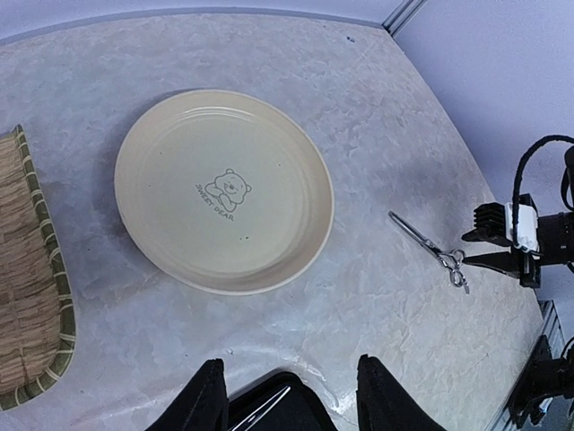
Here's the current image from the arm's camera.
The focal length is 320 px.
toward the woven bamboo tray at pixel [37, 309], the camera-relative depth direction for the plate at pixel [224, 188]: closer
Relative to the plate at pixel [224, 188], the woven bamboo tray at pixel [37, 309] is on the left in the image.
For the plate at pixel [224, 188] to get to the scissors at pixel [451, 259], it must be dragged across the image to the right.
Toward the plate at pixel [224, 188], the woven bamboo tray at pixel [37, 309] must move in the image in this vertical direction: up.
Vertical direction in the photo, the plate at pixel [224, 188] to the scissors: down.
